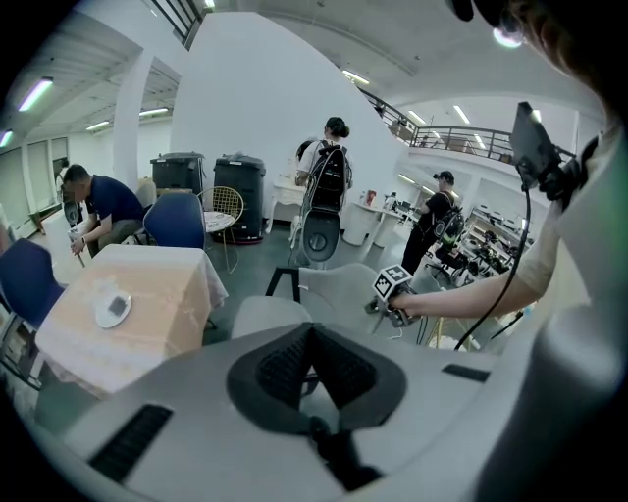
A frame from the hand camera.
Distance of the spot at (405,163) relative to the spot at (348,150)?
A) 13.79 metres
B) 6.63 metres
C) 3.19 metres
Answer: C
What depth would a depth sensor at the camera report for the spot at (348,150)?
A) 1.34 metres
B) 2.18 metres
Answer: B
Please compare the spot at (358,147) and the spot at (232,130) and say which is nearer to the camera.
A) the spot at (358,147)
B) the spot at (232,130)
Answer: B
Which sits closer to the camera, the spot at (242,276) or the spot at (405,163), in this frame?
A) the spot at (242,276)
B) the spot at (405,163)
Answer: A
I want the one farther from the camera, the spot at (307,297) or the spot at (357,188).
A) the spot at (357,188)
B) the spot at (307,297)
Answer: A
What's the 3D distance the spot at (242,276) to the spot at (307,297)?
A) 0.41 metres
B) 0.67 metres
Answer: B
